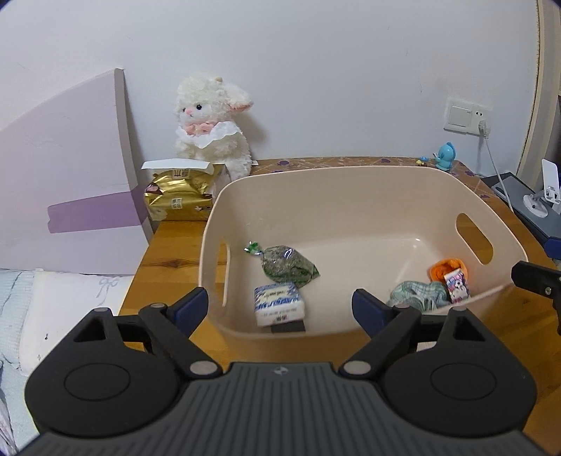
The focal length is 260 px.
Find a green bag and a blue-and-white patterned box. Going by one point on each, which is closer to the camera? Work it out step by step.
Green bag: pixel (289, 266), depth ≈ 30.3 cm
Blue-and-white patterned box: pixel (279, 304), depth ≈ 24.0 cm
Comparison: 24.0 < 30.3
Closer to the camera: blue-and-white patterned box
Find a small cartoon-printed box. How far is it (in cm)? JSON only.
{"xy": [457, 286], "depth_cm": 23.8}
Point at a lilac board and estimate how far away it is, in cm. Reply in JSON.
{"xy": [70, 189], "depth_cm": 52.4}
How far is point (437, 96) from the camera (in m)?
0.512
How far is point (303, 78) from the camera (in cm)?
50.1
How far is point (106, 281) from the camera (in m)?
0.653
